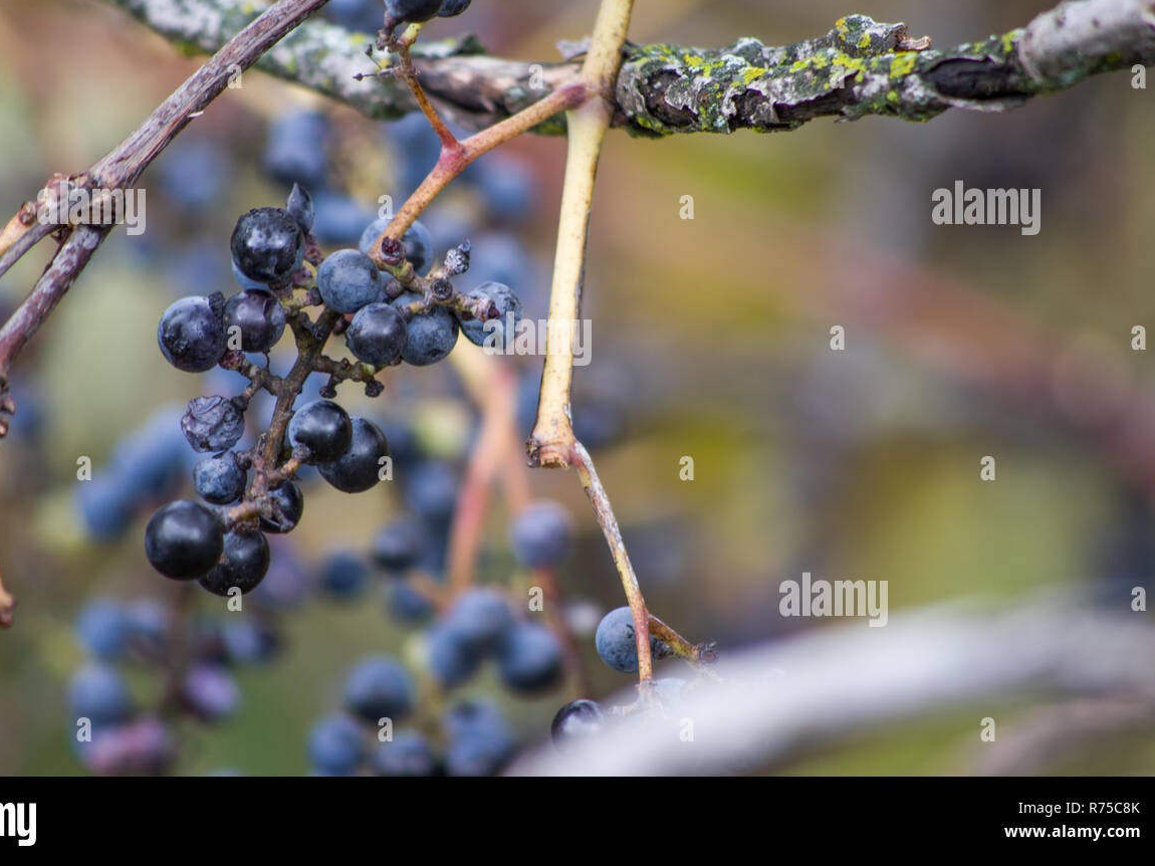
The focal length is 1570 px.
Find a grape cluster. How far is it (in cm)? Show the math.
Position in the image: (316, 428)
Opposite edges: (172, 578), (415, 225)
Span in pixels = √((415 − 172)² + (578 − 225)²) = 429 px
True span ≈ 5.2 cm
Depth = focal length × true span ÷ span in pixels = 1570 × 5.2 ÷ 429 = 19.0 cm
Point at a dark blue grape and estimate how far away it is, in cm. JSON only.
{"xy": [184, 539], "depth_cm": 18.1}
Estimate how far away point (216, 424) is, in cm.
19.4
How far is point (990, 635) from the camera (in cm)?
25.1
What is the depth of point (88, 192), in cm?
17.5
